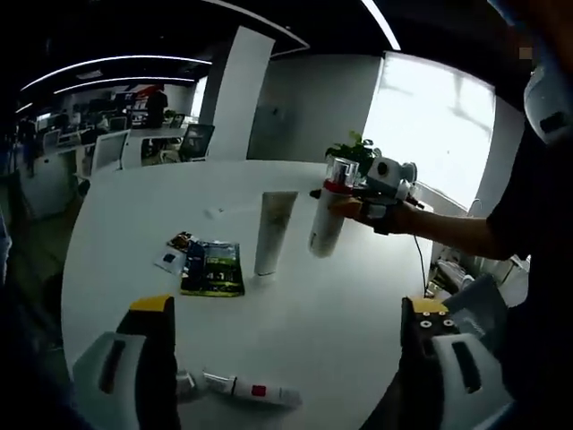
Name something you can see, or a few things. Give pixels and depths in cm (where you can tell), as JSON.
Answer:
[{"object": "white bottle", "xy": [326, 224], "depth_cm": 28.5}, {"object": "dark green packet", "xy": [212, 267], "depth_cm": 33.9}, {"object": "red label", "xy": [259, 391]}, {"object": "round white table", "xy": [358, 305], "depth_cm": 33.7}, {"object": "potted plant", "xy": [351, 149], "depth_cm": 102.9}, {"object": "white tube", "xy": [273, 231], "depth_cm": 28.5}]

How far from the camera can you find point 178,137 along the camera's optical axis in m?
1.876

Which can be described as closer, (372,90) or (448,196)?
(448,196)

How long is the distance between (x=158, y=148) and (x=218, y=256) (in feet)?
10.890

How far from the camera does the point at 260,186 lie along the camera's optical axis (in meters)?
0.807

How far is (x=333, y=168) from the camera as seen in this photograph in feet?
0.858

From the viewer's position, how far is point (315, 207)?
2.431ft

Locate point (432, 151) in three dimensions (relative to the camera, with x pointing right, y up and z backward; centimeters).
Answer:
(179.8, 79.4, -177.7)

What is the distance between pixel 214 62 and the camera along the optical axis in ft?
7.046

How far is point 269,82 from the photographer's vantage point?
313.2 cm

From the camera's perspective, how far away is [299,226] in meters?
0.574

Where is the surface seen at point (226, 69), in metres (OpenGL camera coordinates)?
(-0.922, 2.090, -2.001)

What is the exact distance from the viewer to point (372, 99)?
2095 millimetres

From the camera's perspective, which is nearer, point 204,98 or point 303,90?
point 204,98

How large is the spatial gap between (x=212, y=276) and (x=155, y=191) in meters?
0.458

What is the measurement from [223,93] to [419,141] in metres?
2.770

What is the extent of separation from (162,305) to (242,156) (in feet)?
10.454

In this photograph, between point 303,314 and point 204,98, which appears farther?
point 204,98
